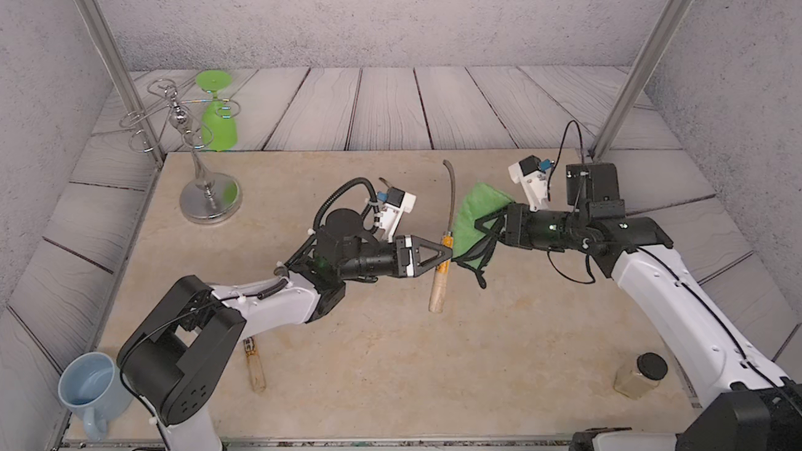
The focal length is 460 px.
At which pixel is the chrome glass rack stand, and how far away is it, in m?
(213, 199), 1.135 m
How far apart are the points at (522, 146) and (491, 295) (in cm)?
48.7
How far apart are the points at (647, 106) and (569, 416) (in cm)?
71.1
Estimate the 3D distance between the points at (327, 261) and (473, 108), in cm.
66.8
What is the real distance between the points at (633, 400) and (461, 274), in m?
0.40
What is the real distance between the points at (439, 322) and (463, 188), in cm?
29.9
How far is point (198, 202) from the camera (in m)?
1.12
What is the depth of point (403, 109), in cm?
117.3
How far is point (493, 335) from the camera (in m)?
0.91
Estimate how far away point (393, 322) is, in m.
0.93
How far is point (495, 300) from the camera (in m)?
0.96
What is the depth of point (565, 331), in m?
0.92
